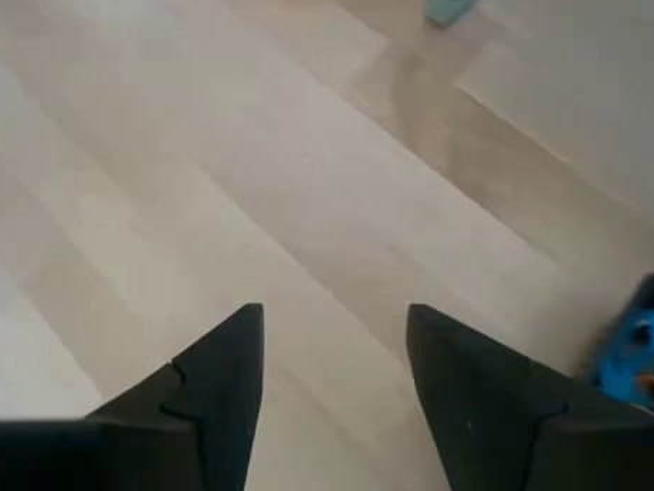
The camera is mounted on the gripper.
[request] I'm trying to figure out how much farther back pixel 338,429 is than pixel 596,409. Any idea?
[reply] 0.182 meters behind.
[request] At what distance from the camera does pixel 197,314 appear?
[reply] The depth is 0.271 meters.
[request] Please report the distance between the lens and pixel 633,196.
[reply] I'd say 0.249 meters.
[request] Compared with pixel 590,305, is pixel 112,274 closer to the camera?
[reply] no
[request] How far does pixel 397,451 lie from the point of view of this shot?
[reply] Roughly 0.240 meters from the viewpoint.
